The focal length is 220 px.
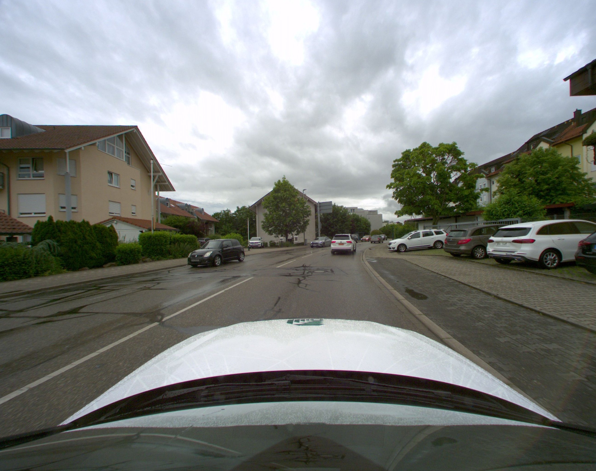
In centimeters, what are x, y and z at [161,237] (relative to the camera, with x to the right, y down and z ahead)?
(-989, 25, 1572)

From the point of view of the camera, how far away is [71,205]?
17296 millimetres

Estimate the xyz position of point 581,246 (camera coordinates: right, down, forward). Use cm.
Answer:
(743, 33, 594)

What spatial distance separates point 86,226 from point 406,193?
78.6 ft

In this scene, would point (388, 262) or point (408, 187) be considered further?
point (408, 187)

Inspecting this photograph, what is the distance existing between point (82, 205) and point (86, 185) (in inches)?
64.6

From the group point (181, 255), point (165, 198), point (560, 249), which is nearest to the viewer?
point (560, 249)

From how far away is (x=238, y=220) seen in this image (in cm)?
7932

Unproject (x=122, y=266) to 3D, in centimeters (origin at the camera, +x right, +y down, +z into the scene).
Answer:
(-983, 175, 1221)

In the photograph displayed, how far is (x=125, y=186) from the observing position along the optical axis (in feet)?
75.4

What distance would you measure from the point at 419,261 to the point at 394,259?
1.92 meters

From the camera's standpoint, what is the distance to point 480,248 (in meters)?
10.3

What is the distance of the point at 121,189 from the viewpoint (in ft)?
73.4

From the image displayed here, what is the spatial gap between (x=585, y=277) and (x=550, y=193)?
99.0 ft

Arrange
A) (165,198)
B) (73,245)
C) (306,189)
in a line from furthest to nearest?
(165,198)
(306,189)
(73,245)

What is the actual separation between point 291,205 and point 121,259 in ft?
74.8

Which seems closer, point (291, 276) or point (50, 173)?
point (291, 276)

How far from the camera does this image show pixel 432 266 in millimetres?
9324

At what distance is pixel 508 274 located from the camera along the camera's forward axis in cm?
698

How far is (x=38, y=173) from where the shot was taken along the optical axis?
1698cm

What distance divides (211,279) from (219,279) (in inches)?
14.7

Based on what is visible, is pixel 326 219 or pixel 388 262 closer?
pixel 388 262

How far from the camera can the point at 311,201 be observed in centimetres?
4591
